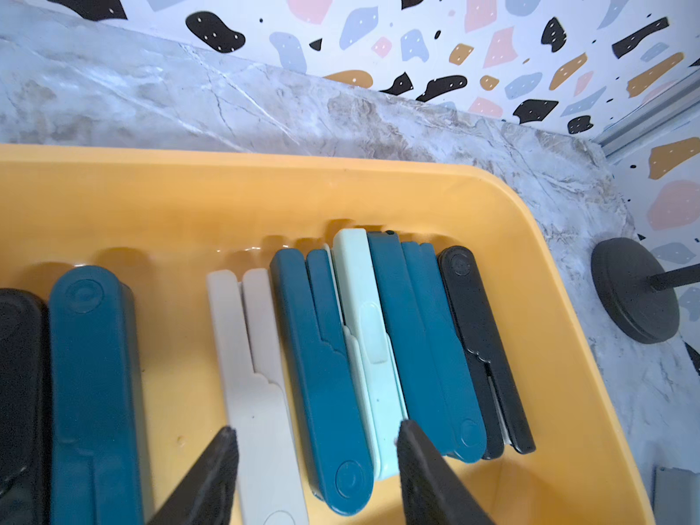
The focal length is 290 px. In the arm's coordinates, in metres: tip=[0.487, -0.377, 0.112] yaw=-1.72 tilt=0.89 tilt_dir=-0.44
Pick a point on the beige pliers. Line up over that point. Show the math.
Beige pliers: pixel (256, 386)
Going straight down, the gripper lands at: (274, 425)
Gap right in the image ≈ -0.010 m
Gap up in the image ≈ 0.017 m
Image right, in the arm's axes = (cos(yaw), sin(yaw)) = (cos(-1.72), sin(-1.72)) = (-0.149, -0.989)
Image up, in the arm's axes = (-sin(yaw), cos(yaw)) = (0.989, -0.149)
Move = gap right × image right + gap up × image up = -0.010 × (-0.149, -0.989) + 0.017 × (0.989, -0.149) = (0.018, 0.007) m
Goal = tip + move = (0.487, -0.377) + (0.018, 0.007) = (0.505, -0.370) m
Distance to move = √(0.018² + 0.007²) = 0.019 m
Lined up before moving (within 0.02 m)? 0.019 < 0.02, so yes
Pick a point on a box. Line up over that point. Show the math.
Box: pixel (169, 156)
Going straight down, the gripper lands at: (274, 425)
Gap right in the image ≈ -0.060 m
Gap up in the image ≈ 0.103 m
Image right, in the arm's axes = (cos(yaw), sin(yaw)) = (cos(-1.72), sin(-1.72)) = (-0.149, -0.989)
Image up, in the arm's axes = (-sin(yaw), cos(yaw)) = (0.989, -0.149)
Move = gap right × image right + gap up × image up = -0.060 × (-0.149, -0.989) + 0.103 × (0.989, -0.149) = (0.111, 0.044) m
Goal = tip + move = (0.487, -0.377) + (0.111, 0.044) = (0.598, -0.333) m
Distance to move = √(0.111² + 0.044²) = 0.119 m
Lined up before moving (within 0.02 m)? 0.119 ≥ 0.02, so no
